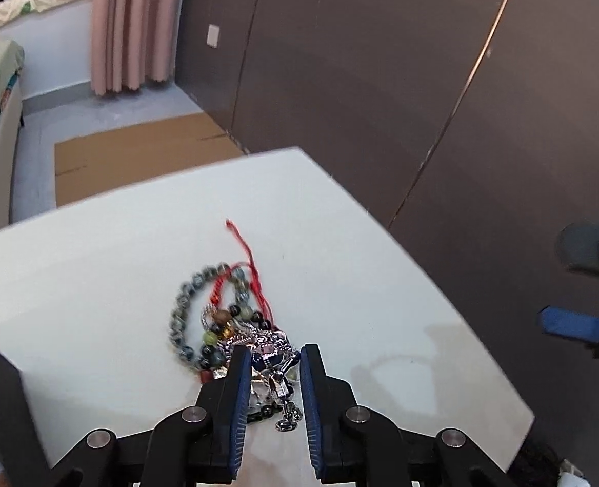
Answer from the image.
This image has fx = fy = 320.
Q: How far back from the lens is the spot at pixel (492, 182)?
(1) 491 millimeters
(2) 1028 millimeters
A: 1
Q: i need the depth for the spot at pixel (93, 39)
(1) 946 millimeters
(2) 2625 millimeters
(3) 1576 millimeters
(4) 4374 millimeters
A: 1
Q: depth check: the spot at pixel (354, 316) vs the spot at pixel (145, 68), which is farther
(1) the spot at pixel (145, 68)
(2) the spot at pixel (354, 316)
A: 1
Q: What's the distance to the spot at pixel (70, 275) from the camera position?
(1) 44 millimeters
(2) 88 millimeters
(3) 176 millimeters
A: 3
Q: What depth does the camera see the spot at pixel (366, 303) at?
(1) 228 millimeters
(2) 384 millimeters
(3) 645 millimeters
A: 1
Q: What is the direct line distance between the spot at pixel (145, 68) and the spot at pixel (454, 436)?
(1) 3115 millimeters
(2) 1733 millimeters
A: 2
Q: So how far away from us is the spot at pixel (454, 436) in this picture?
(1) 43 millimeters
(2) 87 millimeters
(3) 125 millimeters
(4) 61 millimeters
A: 4
